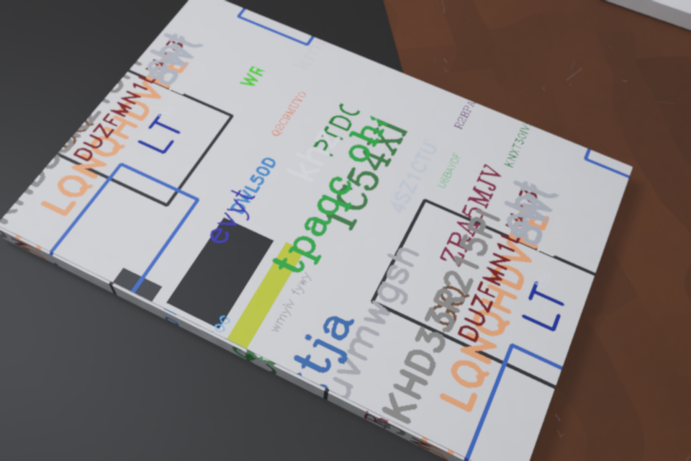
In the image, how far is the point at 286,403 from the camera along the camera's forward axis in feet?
0.978

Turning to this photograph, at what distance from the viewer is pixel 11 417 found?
0.289 metres

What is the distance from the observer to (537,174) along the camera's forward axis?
348mm

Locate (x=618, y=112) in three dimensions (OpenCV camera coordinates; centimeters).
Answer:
(14.1, -6.1, 38.3)

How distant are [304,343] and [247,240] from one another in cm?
5.3

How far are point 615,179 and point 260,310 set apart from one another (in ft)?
0.579

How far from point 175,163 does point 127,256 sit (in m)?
0.050

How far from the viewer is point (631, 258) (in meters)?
0.340

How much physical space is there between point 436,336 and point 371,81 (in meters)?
0.136

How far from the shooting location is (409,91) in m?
0.368

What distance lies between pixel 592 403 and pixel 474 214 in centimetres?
9.4

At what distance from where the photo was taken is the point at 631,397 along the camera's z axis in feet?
1.010

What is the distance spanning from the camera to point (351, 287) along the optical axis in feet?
1.028

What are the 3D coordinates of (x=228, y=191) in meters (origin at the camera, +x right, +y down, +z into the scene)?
(-0.052, -0.017, 0.333)

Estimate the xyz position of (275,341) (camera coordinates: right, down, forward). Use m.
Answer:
(-0.028, 0.045, 0.299)

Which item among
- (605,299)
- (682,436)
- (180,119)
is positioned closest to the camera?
(682,436)

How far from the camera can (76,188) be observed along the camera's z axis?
32.9 centimetres

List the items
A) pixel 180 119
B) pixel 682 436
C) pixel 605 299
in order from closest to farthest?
pixel 682 436 < pixel 605 299 < pixel 180 119

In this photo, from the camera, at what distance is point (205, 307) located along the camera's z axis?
30.5 centimetres

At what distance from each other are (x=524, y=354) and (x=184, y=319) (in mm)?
139

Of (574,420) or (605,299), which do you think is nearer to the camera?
(574,420)

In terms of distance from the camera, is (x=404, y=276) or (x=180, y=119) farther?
(x=180, y=119)

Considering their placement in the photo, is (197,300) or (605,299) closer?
(197,300)
